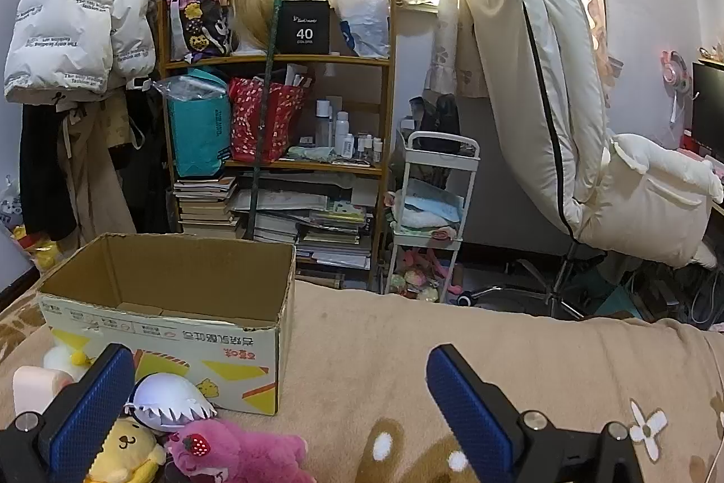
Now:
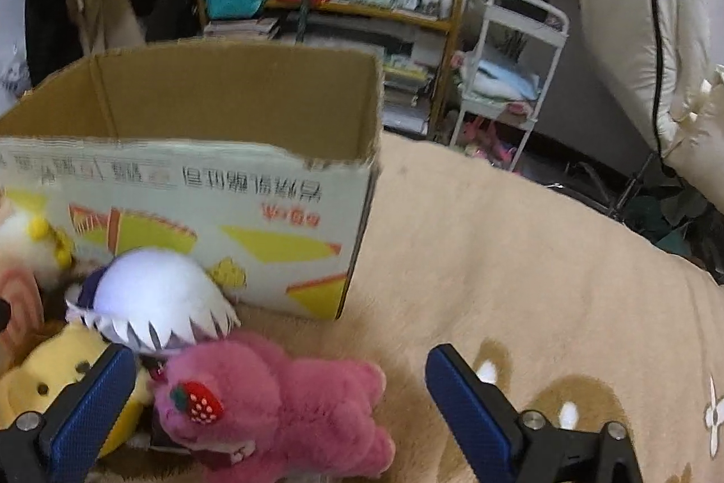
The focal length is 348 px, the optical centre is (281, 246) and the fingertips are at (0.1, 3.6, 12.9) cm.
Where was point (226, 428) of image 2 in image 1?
[212, 458]
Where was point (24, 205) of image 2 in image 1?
[68, 342]
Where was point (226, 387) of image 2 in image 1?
[211, 436]
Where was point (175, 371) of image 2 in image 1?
[183, 433]
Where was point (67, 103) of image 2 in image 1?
[88, 270]
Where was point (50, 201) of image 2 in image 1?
[91, 341]
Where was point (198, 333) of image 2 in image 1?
[195, 415]
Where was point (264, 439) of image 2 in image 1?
[232, 468]
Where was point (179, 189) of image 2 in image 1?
[180, 341]
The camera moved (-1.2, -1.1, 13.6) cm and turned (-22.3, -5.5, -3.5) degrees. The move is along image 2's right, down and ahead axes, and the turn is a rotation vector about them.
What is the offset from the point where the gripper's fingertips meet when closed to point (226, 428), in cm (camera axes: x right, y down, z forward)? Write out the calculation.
Same point in image 1: (212, 458)
Lens distortion: too large to triangulate
Depth ≈ 11.1 cm
Right of the camera ≈ -2.0 cm
Down from the camera ≈ 6.5 cm
From the fingertips = (right, down, depth) - fingertips = (-2.0, 6.5, 11.1) - (0.1, 3.6, 12.9) = (-2.1, 2.9, -1.8) cm
Between the fingers? no
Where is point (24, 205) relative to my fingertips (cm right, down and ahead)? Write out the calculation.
Same point in image 1: (68, 342)
Lens distortion: too large to triangulate
Depth ≈ 19.0 cm
Right of the camera ≈ -17.7 cm
Down from the camera ≈ -2.9 cm
From the fingertips = (right, down, depth) - fingertips = (-17.7, -2.9, 19.0) - (0.1, 3.6, 12.9) = (-17.8, -6.5, 6.1) cm
Between the fingers? no
